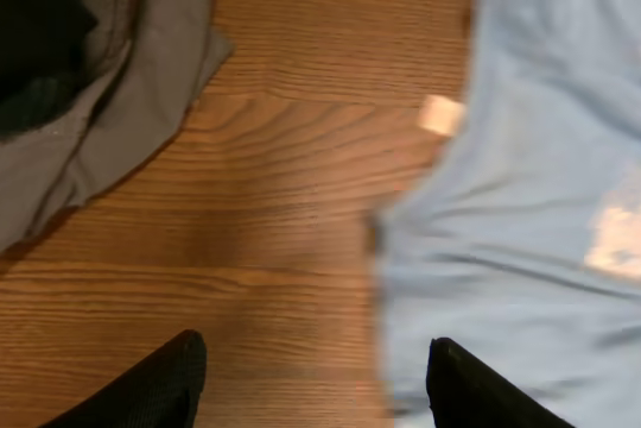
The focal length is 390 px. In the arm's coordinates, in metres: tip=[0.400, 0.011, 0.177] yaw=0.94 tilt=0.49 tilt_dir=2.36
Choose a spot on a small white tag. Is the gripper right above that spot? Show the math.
Small white tag: at (443, 114)
Spot straight below the gripper: (297, 268)
Offset right in the image ≈ 0.107 m
Offset up in the image ≈ 0.114 m
Image right, in the arm's axes = (cos(yaw), sin(yaw)) = (cos(0.94), sin(0.94)) = (0.590, 0.808)
Image up, in the arm's axes = (-sin(yaw), cos(yaw)) = (-0.808, 0.590)
Move = offset right × image right + offset up × image up = 0.107 × (0.590, 0.808) + 0.114 × (-0.808, 0.590) = (-0.029, 0.154) m
New position = tip + move = (0.400, 0.011) + (-0.029, 0.154) = (0.371, 0.165) m
Length of the move = √((-0.029)² + 0.154²) = 0.157 m
Lined up (within 0.02 m)? 0.157 ≥ 0.02, so no
